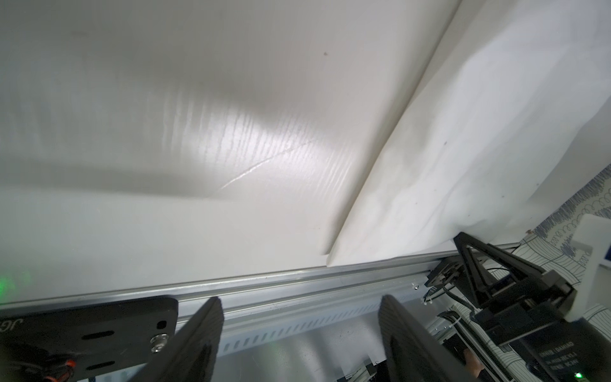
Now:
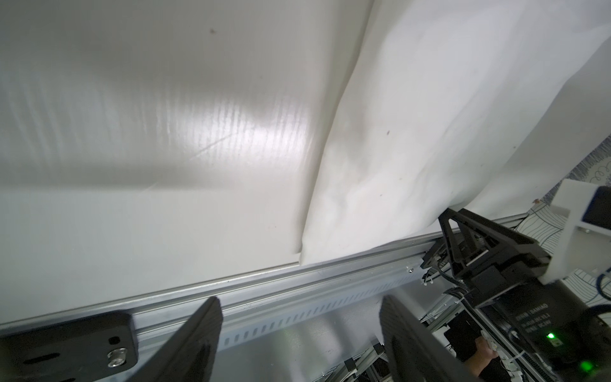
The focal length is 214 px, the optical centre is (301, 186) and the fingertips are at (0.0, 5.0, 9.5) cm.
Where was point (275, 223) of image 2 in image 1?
[317, 222]
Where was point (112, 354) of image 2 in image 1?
[155, 339]
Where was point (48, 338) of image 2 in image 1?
[107, 315]
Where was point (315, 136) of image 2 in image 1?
[369, 146]
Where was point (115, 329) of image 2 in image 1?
[166, 313]
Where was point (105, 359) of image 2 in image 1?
[149, 343]
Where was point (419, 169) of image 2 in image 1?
[452, 184]
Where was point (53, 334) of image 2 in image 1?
[112, 311]
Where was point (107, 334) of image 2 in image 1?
[157, 317]
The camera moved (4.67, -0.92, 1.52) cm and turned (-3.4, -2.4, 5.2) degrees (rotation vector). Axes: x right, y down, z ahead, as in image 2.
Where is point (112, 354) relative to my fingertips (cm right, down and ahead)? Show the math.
In image 1: (155, 339)
Lens distortion: small
Without the rotation = (155, 339) rotated by (3.4, 2.4, -5.2) degrees = (186, 328)
Shift in x = 186 - 112 = 74 px
Pixels from centre = 186 - 301 = -115 px
Depth = (focal length · move right - pixels from centre · move ahead) / shift = (214 · 4.67 - (-115) · 1.52) / 74 = (999.38 - (-174.8)) / 74 = 1174.18 / 74 = 15.9 cm
Right of the camera ≈ -14.1 cm
Down from the camera ≈ 11.7 cm
From the fingertips = (right, down, depth) - fingertips = (-14.1, 11.7, 15.9) - (0.0, 5.0, 9.5) = (-14.1, 6.7, 6.4) cm
Between the fingers? no
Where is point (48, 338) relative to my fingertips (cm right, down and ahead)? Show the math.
In image 1: (107, 315)
Lens distortion: small
Without the rotation = (107, 315) rotated by (3.4, 2.4, -5.2) degrees = (140, 310)
Shift in x = 140 - 48 = 92 px
Pixels from centre = 140 - 301 = -161 px
Depth = (focal length · move right - pixels from centre · move ahead) / shift = (214 · 4.67 - (-161) · 1.52) / 92 = (999.38 - (-244.72)) / 92 = 1244.1 / 92 = 13.5 cm
Right of the camera ≈ -16.0 cm
Down from the camera ≈ 9.1 cm
From the fingertips = (right, down, depth) - fingertips = (-16.0, 9.1, 13.5) - (0.0, 5.0, 9.5) = (-16.0, 4.1, 4.0) cm
Between the fingers? no
